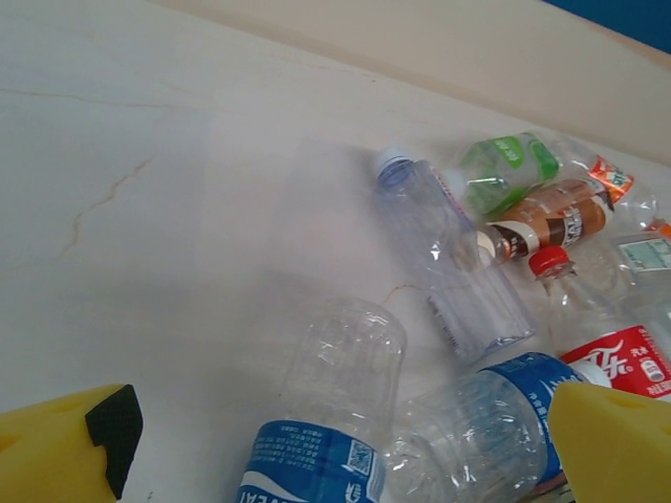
If the image were rotated 180 degrees, which side would the red-labelled bottle at (592, 330) be on, left or right? Return JSON.
Answer:
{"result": "left"}
Suppose the picture were reflected as in a mirror. Where would the red-labelled bottle at (592, 330) sit relative to the gripper, left or right? Return JSON.
Answer:
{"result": "left"}
